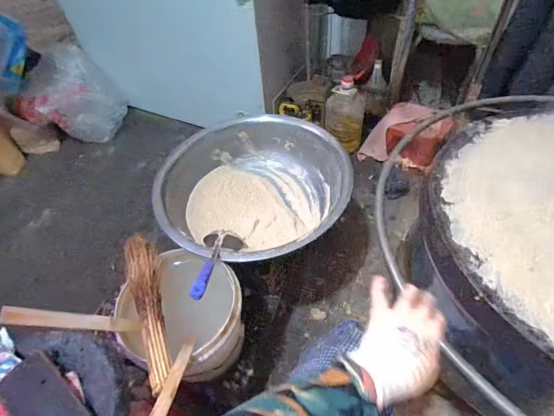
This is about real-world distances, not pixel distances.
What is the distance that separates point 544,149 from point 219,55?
193.9 cm

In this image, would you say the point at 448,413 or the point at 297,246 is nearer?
the point at 297,246

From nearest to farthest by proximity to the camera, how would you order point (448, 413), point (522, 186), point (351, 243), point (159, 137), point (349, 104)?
point (522, 186) < point (448, 413) < point (351, 243) < point (349, 104) < point (159, 137)

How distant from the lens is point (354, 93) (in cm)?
130.3

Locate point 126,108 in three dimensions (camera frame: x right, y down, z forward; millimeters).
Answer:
(-816, -537, 1726)

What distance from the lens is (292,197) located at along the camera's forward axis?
40.60 inches

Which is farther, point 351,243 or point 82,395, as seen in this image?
point 351,243

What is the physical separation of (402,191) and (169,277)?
963mm

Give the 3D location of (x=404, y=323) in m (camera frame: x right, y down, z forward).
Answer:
(0.165, 0.149, 0.411)

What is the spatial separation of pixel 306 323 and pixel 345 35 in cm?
149.5

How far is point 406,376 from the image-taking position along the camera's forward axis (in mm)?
360

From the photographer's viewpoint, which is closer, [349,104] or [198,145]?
[198,145]

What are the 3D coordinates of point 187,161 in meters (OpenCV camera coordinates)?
(-0.287, -0.149, 1.022)

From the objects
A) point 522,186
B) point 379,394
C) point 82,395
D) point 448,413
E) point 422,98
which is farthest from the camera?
point 422,98

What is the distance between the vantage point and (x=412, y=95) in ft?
4.83

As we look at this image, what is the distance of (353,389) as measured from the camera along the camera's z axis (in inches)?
12.95

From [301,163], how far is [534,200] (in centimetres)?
64.5

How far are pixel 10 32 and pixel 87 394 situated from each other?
1.47m

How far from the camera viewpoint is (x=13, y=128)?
1.51m

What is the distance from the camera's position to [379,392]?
340 millimetres

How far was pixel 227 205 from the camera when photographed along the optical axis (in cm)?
98.1

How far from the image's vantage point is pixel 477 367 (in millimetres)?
561

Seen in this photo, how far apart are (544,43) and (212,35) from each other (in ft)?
5.56
